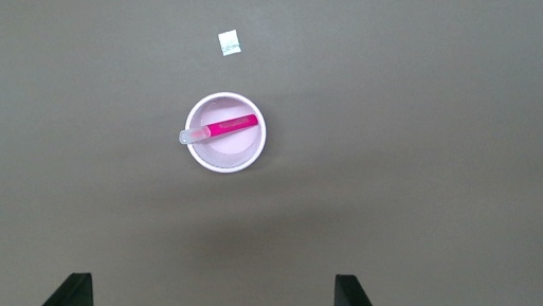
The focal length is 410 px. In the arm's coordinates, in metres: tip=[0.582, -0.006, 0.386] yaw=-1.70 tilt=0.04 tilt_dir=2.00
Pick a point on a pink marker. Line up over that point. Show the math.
Pink marker: at (194, 135)
Spot straight below the gripper: (244, 144)
Error right in the picture ≈ -0.060 m
Error up in the picture ≈ 0.018 m
Picture right, in the arm's axes = (cos(yaw), sin(yaw)) = (cos(-1.70), sin(-1.70)) = (-0.129, -0.992)
Picture up, in the arm's axes = (-sin(yaw), cos(yaw)) = (0.992, -0.129)
Move = error right × picture right + error up × picture up = -0.060 × (-0.129, -0.992) + 0.018 × (0.992, -0.129) = (0.026, 0.057) m
New position = tip + move = (0.582, -0.006) + (0.026, 0.057) = (0.608, 0.051) m
Distance to move = √(0.026² + 0.057²) = 0.063 m
Lined up before moving (within 0.02 m)? 0.063 ≥ 0.02, so no
